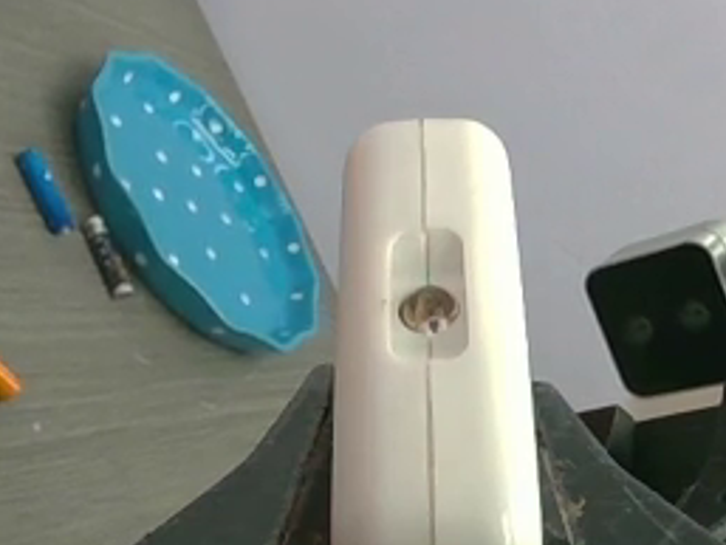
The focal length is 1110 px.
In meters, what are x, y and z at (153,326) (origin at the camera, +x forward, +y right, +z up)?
(0.567, -0.104, -0.027)

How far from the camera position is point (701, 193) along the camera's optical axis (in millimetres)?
756

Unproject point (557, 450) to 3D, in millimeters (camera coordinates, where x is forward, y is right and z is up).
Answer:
(118, 21, -19)

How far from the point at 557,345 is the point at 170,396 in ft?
1.092

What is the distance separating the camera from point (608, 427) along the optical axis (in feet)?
0.920

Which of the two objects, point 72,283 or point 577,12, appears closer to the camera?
point 72,283

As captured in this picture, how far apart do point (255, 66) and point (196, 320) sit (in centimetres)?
35.6

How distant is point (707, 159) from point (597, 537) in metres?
0.708

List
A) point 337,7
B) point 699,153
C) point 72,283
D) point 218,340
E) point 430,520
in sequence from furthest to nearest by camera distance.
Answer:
1. point 337,7
2. point 699,153
3. point 218,340
4. point 72,283
5. point 430,520

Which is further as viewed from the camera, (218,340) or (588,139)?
(588,139)

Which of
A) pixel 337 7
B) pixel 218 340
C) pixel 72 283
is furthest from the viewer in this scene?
pixel 337 7

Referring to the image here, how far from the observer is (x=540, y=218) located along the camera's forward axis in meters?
0.796

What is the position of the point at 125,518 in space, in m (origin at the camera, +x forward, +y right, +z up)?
(0.468, -0.097, -0.101)

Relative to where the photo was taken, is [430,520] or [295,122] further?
[295,122]

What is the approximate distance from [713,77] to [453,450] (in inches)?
28.51

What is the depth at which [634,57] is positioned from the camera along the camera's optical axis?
0.780 meters

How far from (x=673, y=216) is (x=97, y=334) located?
42.0 cm

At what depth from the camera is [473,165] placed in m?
0.111

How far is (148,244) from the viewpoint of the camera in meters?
0.561

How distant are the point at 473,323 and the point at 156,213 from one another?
525mm

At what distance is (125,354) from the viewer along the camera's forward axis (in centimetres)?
53.1

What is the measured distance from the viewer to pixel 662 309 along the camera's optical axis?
304 millimetres

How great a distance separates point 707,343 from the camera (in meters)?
0.299
